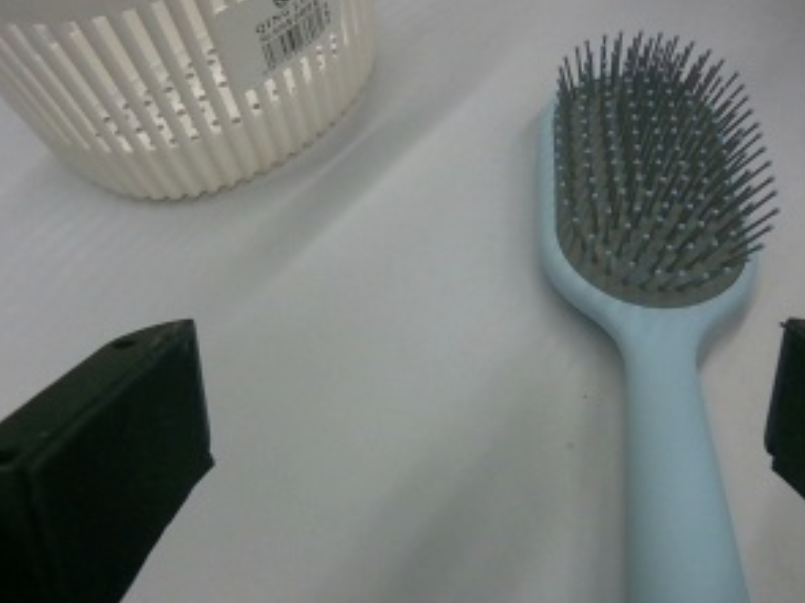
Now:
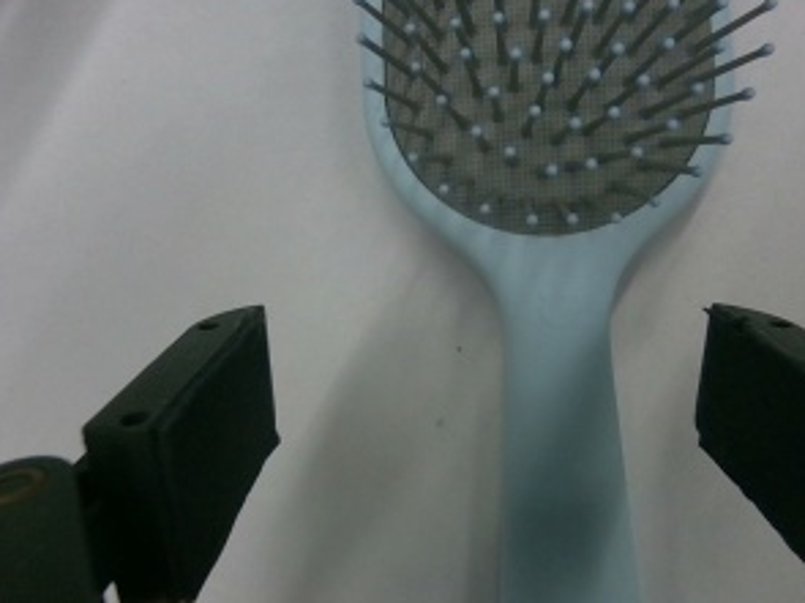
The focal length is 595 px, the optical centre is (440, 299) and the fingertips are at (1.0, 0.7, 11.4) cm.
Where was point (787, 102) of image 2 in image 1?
[791, 257]
